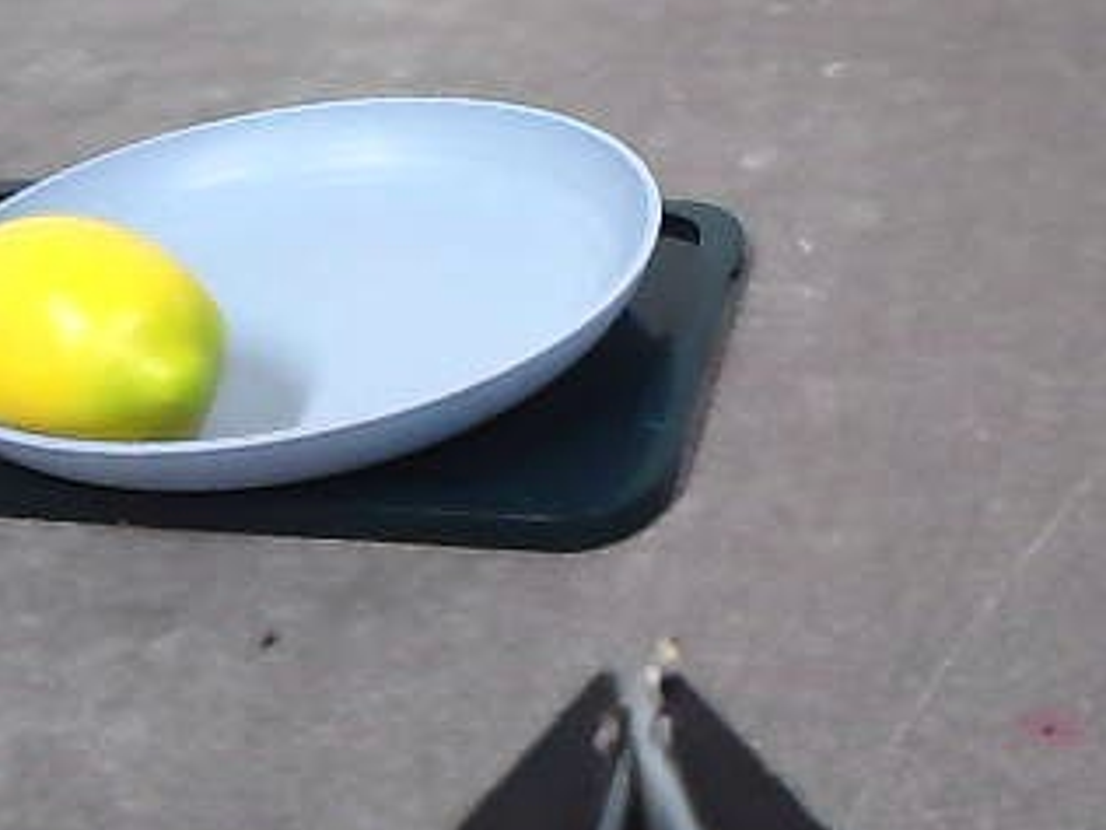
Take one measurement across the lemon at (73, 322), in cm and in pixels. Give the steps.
Real span ≈ 5.1 cm
Endpoints: (65, 436), (81, 219)
Apparent span = √((81 - 65)² + (436 - 219)²) = 218 px
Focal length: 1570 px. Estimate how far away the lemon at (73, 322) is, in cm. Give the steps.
Distance from the camera = focal length · real span / apparent span = 1570 · 5.1 / 218 = 36.7 cm
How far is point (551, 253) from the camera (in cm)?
43.4
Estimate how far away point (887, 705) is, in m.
0.305
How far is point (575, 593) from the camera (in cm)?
33.9
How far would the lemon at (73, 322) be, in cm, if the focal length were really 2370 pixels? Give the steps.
Distance from the camera = focal length · real span / apparent span = 2370 · 5.1 / 218 = 55.4 cm
